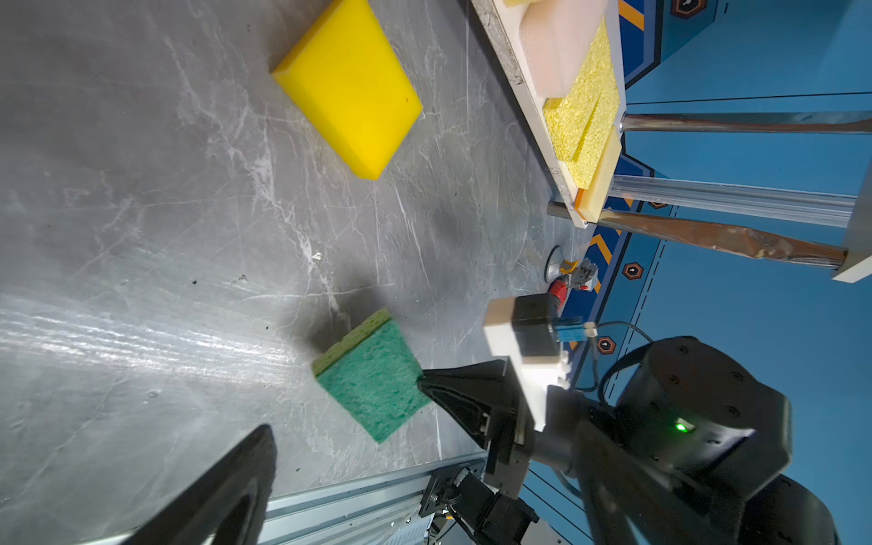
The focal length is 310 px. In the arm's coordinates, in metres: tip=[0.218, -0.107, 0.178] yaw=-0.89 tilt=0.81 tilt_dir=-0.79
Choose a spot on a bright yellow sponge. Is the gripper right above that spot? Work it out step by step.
Bright yellow sponge: at (349, 90)
Where the gripper would land: (234, 279)
Gap right in the picture ≈ 0.080 m
Gap up in the picture ≈ 0.106 m
Picture right, in the arm's axes = (cos(yaw), sin(yaw)) = (cos(-0.89), sin(-0.89)) = (0.629, -0.777)
Picture up, in the arm's axes = (-sin(yaw), cos(yaw)) = (0.777, 0.629)
Move = gap right · picture right + gap up · picture up = 0.080 · (0.629, -0.777) + 0.106 · (0.777, 0.629) = (0.133, 0.005) m
New position = tip + move = (0.218, -0.107) + (0.133, 0.005) = (0.351, -0.102) m
Length of the move = √(0.133² + 0.005²) = 0.133 m
Lined up (within 0.02 m)? 0.133 ≥ 0.02, so no
